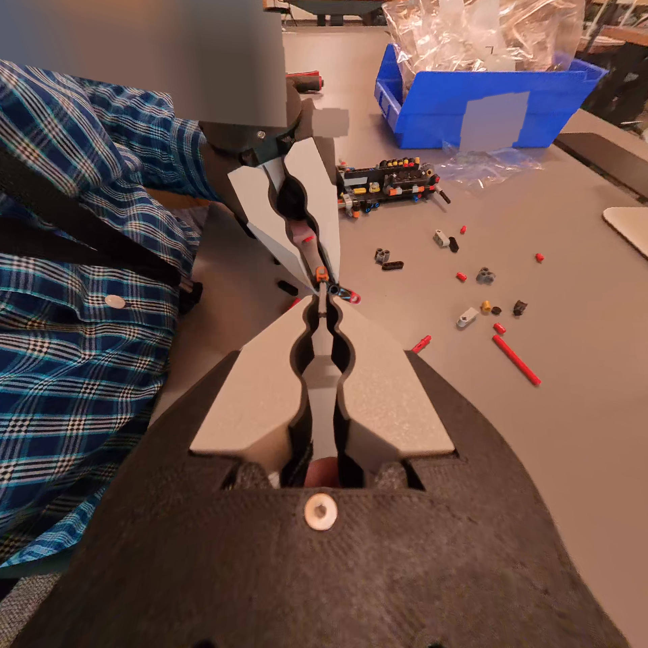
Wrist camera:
- What distance separates the spot at pixel x=348, y=237 from the camera? No need to be exact.
- 13 inches
- Okay, the spot at pixel x=451, y=77 versus the spot at pixel x=548, y=516: which one's closer to the camera?
- the spot at pixel x=548, y=516
- For this image, determine the depth of the spot at pixel x=316, y=95. No need to be exact.
- 26 inches
